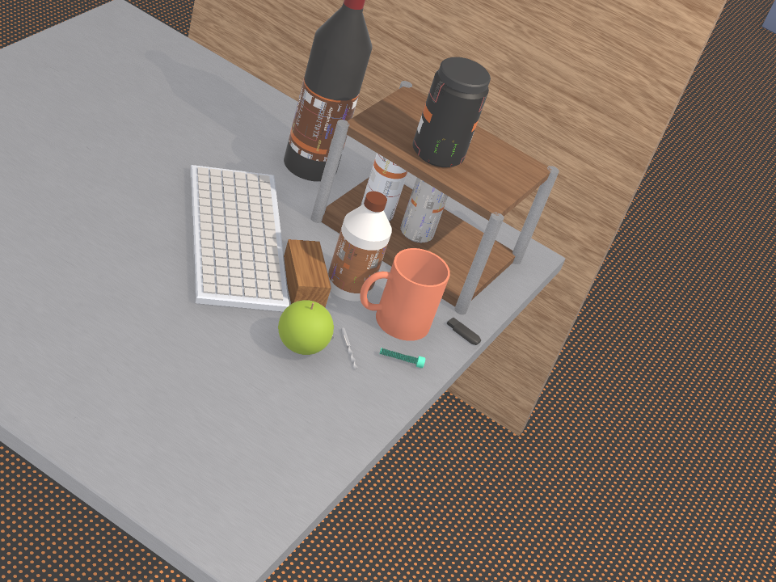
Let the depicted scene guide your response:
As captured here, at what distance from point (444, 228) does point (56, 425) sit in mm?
727

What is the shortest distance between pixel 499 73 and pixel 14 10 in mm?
1608

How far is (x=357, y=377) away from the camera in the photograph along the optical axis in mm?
1767

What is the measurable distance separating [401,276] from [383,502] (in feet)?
2.555

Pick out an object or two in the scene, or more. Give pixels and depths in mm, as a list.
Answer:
- bottle (360, 247): 1819 mm

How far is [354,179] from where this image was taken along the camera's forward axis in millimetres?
2107

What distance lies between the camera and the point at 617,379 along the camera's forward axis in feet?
9.460

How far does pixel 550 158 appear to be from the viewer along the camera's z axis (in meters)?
2.326

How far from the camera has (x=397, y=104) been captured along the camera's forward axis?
1966 mm

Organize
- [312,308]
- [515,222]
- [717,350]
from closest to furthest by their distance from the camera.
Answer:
[312,308], [515,222], [717,350]

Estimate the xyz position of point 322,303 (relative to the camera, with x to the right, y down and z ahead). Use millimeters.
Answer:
(-91, 18, 1842)

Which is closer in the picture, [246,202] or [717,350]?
[246,202]

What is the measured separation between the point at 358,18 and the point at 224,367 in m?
0.566

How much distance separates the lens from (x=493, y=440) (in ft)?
8.673

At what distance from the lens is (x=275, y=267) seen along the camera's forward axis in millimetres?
1867

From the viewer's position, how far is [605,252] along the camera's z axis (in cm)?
236.1

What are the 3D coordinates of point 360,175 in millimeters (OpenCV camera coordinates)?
(-45, -188, 2121)

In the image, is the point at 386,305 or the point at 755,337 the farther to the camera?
the point at 755,337
